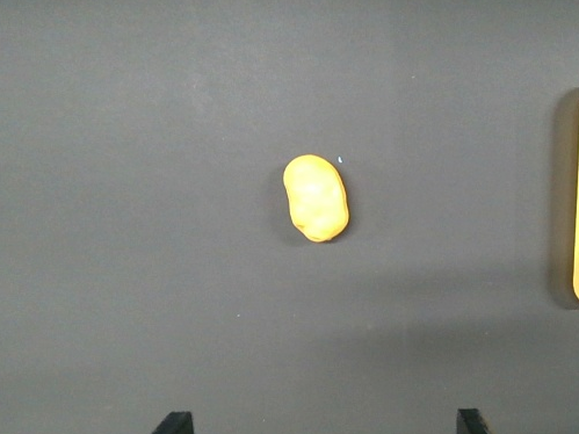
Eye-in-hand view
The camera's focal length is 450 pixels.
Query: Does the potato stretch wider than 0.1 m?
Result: no
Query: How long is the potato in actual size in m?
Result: close to 0.093 m
